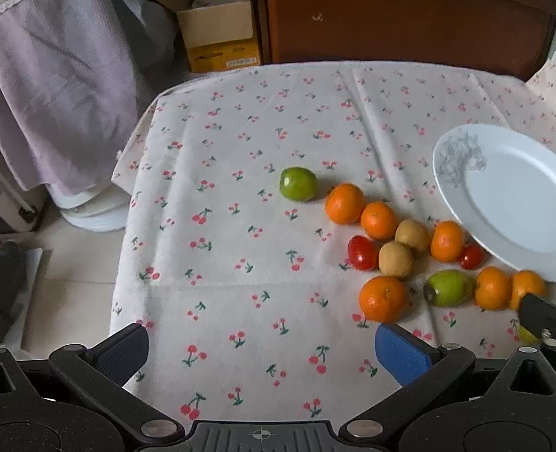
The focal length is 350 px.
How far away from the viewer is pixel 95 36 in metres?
0.42

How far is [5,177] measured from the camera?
23.09 inches

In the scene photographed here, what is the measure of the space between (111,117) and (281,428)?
59.1cm

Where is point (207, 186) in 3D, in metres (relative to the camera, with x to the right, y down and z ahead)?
(-0.063, -0.036, 0.309)

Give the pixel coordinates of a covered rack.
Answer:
(42, 57)

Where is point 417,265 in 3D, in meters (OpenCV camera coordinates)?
(0.104, 0.029, 0.246)

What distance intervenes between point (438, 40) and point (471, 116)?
0.431 ft

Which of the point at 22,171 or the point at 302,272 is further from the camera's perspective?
the point at 22,171

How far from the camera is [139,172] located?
0.33m

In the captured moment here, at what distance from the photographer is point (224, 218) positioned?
286 millimetres

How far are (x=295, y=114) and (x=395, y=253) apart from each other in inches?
8.10

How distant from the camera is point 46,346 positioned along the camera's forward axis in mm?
536

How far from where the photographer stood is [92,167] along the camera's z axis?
55.7cm

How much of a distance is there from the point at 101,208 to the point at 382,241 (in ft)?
1.94

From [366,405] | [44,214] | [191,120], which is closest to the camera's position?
[366,405]

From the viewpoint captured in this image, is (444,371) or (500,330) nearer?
(444,371)

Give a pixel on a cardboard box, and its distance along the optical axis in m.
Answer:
(220, 34), 0.518 m

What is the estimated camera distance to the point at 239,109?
1.253 ft

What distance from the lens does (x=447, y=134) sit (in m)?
0.32
